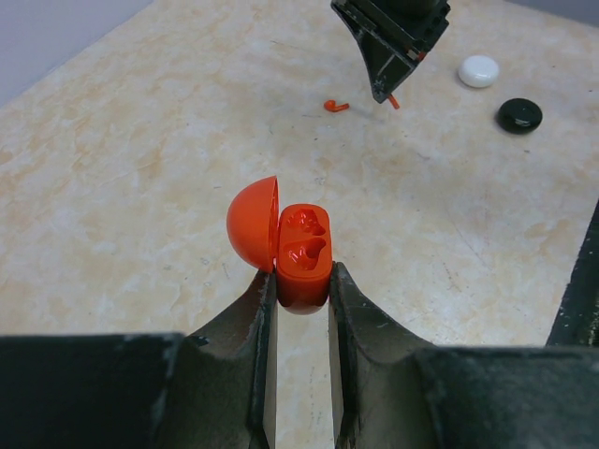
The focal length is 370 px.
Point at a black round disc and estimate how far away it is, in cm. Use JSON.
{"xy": [518, 114], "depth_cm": 42.9}
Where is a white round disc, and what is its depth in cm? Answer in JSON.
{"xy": [479, 70], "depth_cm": 46.8}
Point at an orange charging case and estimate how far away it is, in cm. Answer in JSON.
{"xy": [294, 240], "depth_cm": 13.7}
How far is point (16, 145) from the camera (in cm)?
46.0
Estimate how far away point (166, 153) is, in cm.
44.4
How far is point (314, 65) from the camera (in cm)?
51.2
